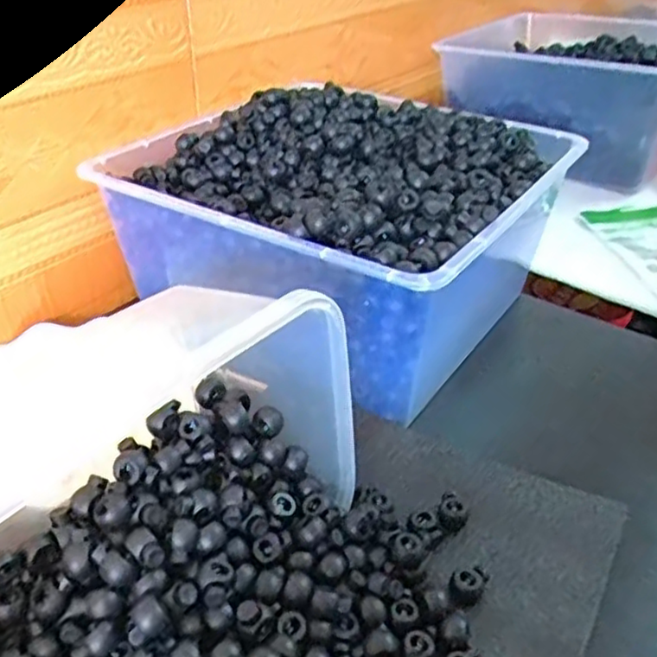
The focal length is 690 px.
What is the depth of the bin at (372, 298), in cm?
56.1
